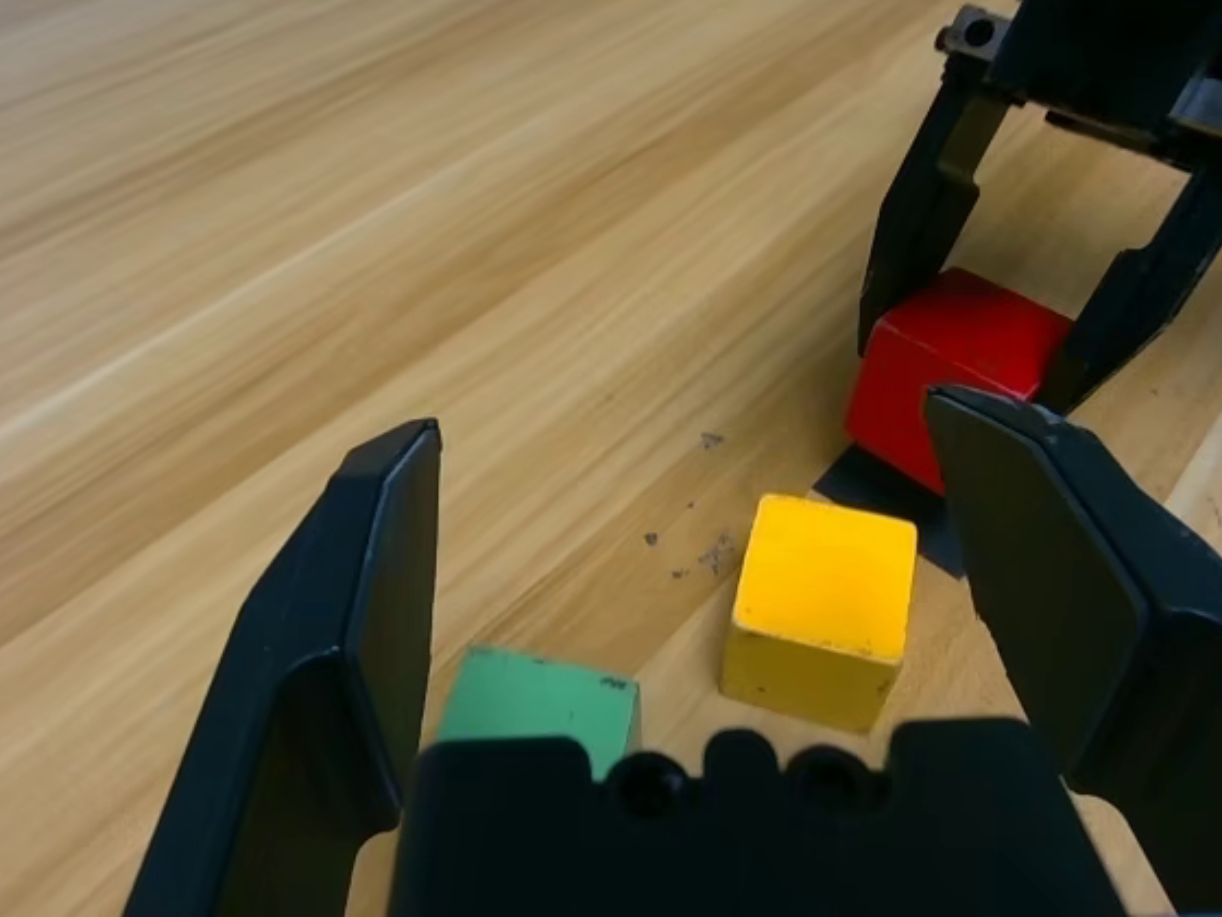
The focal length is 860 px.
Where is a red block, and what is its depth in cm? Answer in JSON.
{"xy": [963, 332], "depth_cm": 22.1}
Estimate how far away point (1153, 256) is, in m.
0.191
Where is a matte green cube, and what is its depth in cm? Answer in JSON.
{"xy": [507, 693], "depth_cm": 16.8}
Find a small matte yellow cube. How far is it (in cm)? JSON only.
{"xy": [819, 634], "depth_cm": 18.0}
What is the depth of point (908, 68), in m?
0.399
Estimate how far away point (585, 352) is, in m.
0.292
